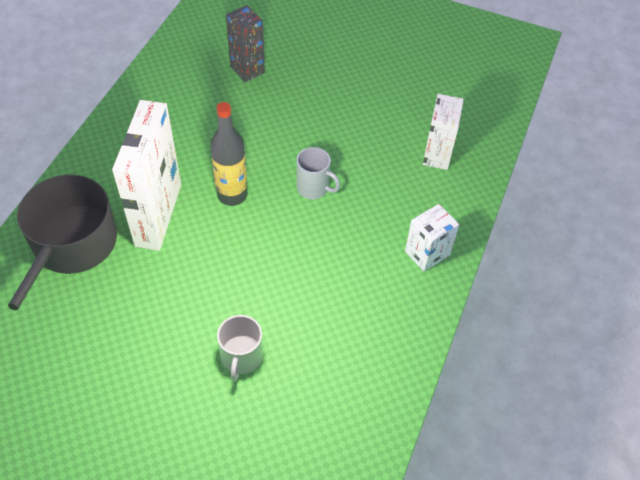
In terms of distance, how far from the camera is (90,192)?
1.858 meters

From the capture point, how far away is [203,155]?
2.013 m

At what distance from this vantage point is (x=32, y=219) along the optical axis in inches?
72.20

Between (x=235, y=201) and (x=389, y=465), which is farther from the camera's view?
(x=235, y=201)

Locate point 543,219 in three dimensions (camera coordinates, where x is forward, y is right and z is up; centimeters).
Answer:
(277.4, 78.1, 7.2)

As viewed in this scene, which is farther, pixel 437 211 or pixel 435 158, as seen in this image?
pixel 435 158

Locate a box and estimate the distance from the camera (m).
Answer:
[431,237], 1.737 m

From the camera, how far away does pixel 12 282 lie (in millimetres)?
1786

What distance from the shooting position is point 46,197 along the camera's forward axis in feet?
6.050

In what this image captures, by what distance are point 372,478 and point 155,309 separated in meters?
0.597

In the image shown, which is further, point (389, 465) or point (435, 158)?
point (435, 158)

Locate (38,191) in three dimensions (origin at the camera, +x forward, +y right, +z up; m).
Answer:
(1.813, -0.643, 0.111)

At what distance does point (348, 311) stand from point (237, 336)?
25.2cm

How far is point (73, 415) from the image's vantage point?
161.4 centimetres

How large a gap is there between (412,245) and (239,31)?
0.716 m

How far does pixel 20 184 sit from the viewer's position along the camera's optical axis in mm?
2793

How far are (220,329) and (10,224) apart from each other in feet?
2.028

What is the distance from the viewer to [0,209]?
273.0cm
